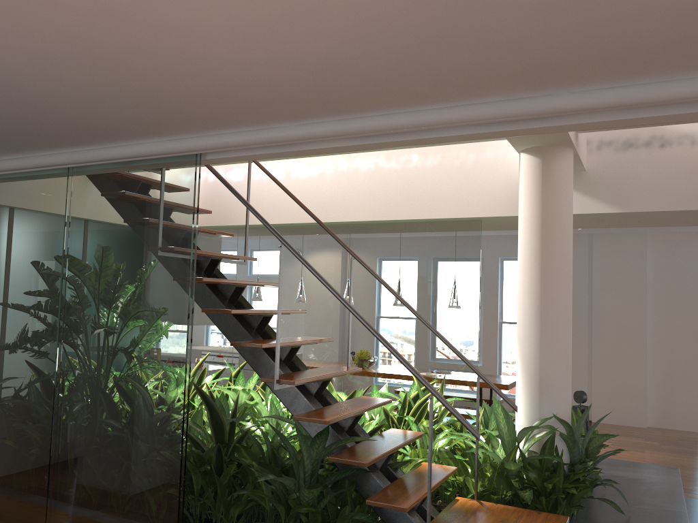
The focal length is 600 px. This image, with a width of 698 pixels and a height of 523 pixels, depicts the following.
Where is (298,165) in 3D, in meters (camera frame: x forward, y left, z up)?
(5.48, 0.46, 0.87)

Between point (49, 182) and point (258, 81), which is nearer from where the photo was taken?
point (258, 81)

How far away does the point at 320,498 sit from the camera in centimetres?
284

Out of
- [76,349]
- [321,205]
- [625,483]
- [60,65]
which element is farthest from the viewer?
[321,205]

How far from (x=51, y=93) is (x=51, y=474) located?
2.09m

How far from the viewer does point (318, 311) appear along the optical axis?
5.44 metres

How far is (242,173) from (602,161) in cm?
317

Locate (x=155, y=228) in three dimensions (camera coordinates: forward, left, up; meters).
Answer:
(3.08, 0.98, 0.17)

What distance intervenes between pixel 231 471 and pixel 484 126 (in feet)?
6.95

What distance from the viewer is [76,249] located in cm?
333

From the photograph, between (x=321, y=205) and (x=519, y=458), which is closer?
(x=519, y=458)

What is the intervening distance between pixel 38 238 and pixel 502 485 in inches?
118

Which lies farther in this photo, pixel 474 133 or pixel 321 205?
pixel 321 205

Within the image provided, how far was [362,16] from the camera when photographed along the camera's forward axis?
1.63 meters

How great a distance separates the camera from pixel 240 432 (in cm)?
374

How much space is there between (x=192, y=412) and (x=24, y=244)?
1836 millimetres

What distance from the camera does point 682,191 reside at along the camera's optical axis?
4089 mm

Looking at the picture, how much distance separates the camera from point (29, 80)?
86.7 inches

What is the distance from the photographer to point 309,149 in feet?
9.10

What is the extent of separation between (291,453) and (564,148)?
95.4 inches

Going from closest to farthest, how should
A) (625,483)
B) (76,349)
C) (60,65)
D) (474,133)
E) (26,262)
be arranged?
1. (60,65)
2. (474,133)
3. (76,349)
4. (26,262)
5. (625,483)

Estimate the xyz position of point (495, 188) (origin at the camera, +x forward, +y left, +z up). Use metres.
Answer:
(4.66, -1.13, 0.56)

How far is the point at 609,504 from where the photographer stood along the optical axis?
3.47m
